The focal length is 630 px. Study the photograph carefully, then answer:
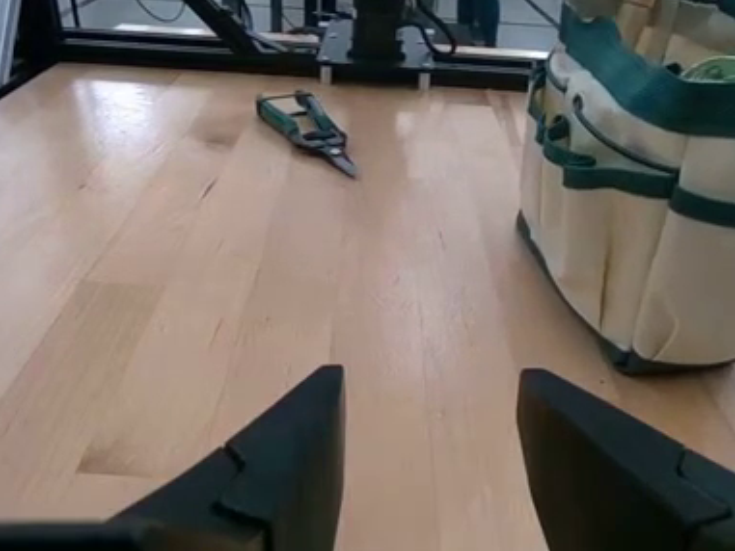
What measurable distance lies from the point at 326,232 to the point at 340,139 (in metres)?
0.143

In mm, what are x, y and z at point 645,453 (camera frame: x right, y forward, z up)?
(33, 72, -21)

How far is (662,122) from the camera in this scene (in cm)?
24.4

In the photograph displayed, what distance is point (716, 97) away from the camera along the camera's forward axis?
0.229 meters

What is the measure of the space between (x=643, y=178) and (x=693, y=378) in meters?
0.117

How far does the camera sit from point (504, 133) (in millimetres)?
586

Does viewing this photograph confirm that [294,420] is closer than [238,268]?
Yes

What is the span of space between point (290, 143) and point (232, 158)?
5.5cm

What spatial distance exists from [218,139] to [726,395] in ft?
1.377

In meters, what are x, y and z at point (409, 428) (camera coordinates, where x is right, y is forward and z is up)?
(0.019, 0.273, -0.067)

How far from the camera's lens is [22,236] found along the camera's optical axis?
391 mm

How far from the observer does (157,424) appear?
0.268 m

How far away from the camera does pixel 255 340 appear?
319 millimetres

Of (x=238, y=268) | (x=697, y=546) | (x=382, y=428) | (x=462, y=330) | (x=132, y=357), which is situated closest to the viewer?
(x=697, y=546)

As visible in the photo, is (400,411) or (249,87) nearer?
(400,411)

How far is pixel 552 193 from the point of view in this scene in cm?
32.9

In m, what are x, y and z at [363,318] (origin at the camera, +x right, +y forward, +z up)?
(-0.002, 0.339, -0.024)

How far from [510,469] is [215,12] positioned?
58.9 cm

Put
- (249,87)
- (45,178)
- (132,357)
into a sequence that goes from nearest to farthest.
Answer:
(132,357) → (45,178) → (249,87)

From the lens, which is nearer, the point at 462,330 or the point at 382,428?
the point at 382,428

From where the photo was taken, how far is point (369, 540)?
22.6 cm

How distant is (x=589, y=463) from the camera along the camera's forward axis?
7.7 centimetres

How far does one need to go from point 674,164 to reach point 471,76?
0.486 m
